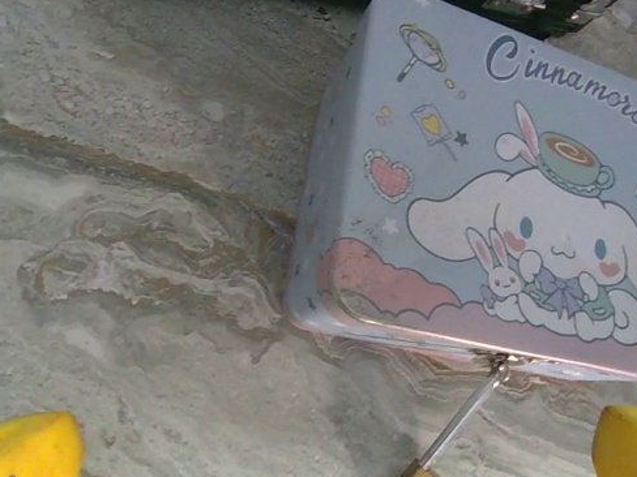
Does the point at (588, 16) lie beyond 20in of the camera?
no

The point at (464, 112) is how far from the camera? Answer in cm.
18.8

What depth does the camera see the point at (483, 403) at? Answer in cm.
24.7

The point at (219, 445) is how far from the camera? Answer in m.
0.207

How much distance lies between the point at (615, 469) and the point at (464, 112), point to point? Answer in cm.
13.4

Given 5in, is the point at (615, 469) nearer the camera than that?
yes

